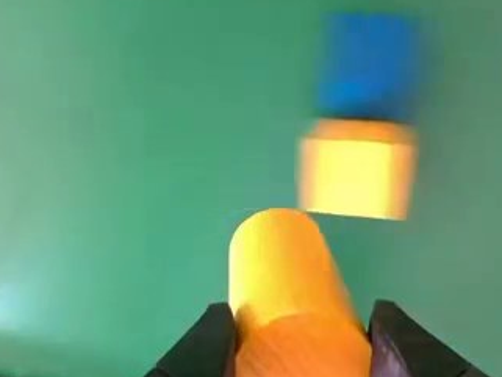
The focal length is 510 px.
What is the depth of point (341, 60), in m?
0.197
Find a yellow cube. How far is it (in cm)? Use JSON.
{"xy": [357, 152], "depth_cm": 18.3}
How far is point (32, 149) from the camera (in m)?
0.251
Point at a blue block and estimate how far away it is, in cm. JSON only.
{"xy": [374, 41], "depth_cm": 19.1}
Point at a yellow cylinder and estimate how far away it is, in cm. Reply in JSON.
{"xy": [304, 349], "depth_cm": 9.2}
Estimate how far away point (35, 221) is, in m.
0.272
